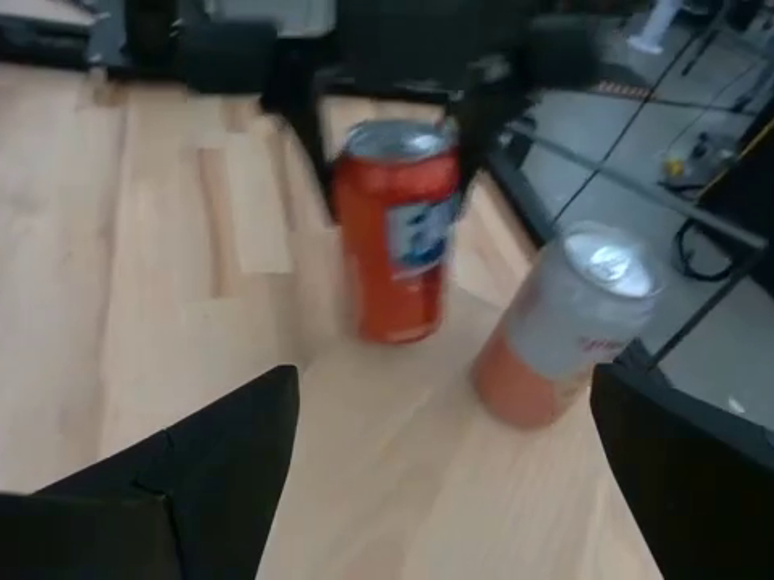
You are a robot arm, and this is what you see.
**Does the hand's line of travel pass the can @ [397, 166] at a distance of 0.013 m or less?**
No

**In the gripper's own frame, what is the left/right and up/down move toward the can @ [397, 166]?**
Left 0.013 m, up 0.025 m

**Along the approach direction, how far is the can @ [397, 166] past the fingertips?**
0.162 m

